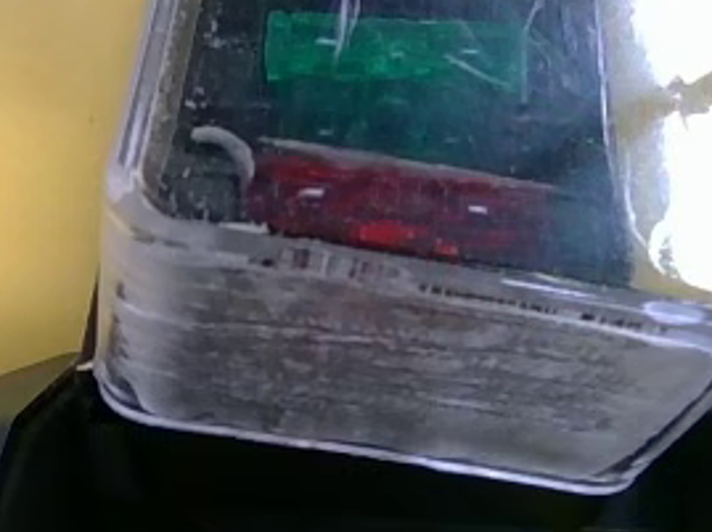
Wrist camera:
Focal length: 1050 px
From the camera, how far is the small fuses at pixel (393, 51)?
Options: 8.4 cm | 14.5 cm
8.4 cm
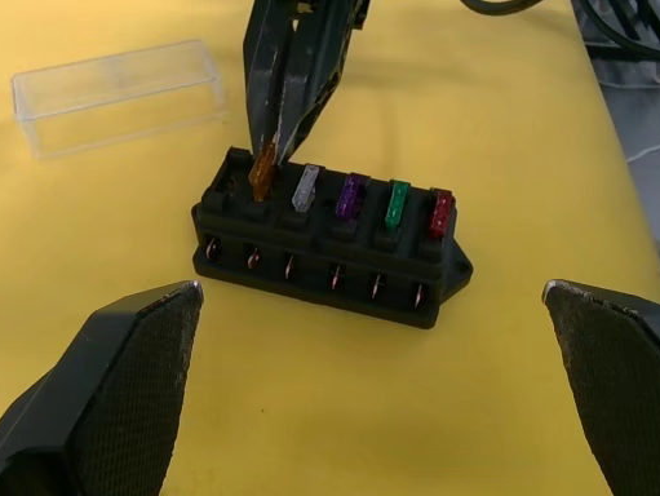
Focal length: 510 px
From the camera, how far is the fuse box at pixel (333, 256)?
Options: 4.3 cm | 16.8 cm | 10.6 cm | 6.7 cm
16.8 cm
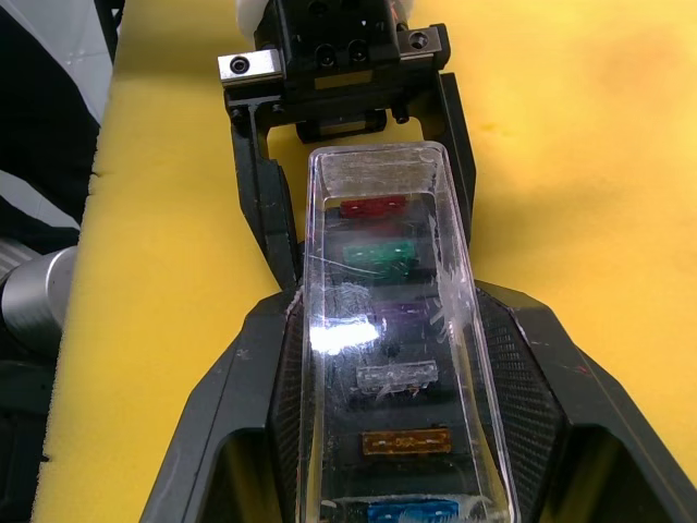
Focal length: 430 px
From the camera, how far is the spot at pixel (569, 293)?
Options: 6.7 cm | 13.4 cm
13.4 cm
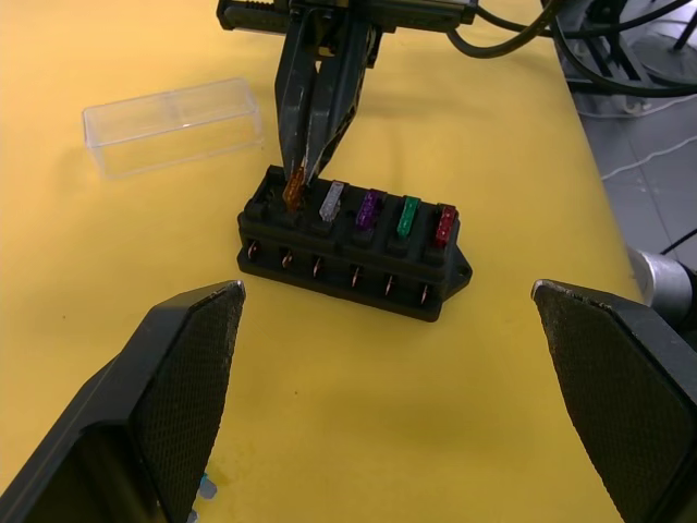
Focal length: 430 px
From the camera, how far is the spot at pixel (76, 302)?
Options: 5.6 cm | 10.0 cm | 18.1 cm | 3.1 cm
18.1 cm
